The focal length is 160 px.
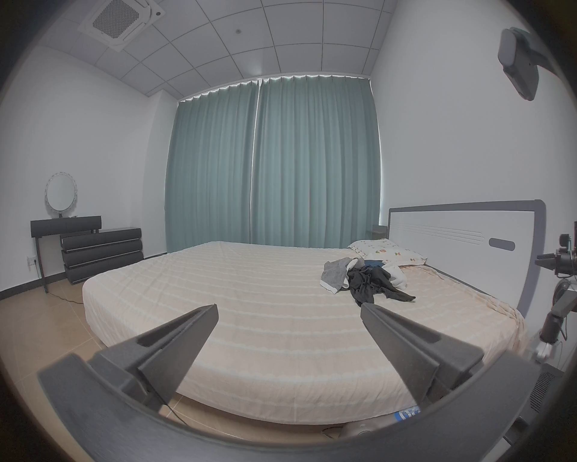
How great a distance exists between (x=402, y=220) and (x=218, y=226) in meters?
2.279

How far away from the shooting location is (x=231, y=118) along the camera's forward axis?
196.4cm

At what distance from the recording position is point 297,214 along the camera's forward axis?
1996 mm

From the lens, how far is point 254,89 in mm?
1866

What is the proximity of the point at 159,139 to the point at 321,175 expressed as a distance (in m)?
2.709

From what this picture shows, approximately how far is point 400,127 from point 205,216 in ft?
8.911

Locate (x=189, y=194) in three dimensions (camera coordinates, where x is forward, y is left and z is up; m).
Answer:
(2.181, 1.553, 0.583)

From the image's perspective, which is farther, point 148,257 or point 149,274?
point 148,257

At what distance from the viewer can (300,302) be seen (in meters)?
0.576

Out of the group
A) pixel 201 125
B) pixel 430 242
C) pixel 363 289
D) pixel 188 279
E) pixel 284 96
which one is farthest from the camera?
pixel 201 125

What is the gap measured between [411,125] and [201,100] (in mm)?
3093

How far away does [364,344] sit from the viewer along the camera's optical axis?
34.0 centimetres

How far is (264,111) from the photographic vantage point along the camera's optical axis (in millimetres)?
1895

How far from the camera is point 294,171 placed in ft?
6.362

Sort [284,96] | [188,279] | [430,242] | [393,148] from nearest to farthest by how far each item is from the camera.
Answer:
[188,279], [430,242], [393,148], [284,96]

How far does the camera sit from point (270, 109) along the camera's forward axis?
1.877 meters

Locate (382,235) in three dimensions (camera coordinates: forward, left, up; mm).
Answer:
(1615, -1081, -46)

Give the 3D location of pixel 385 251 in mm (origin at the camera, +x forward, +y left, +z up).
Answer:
(1033, -719, -150)

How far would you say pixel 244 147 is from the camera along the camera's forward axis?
6.518 ft

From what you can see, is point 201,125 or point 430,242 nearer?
point 430,242

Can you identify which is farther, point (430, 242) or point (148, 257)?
point (148, 257)

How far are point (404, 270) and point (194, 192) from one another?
2735 millimetres

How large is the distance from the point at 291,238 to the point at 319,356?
1735 mm
